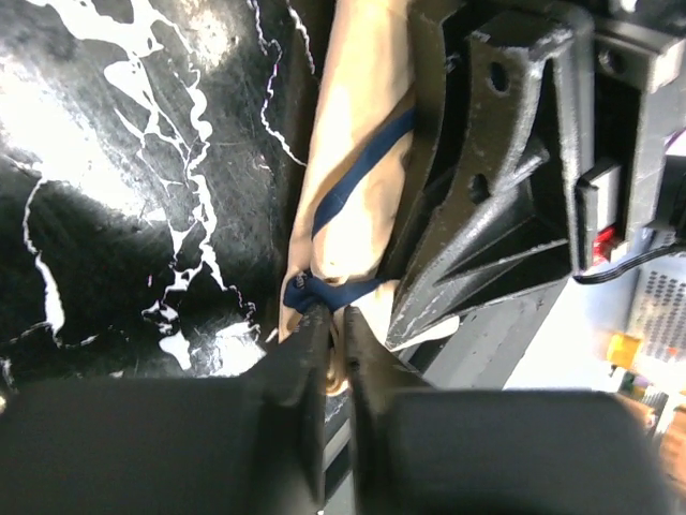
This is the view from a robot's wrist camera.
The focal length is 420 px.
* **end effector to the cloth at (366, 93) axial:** 5.1 cm.
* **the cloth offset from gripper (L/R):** 0.9 cm right.
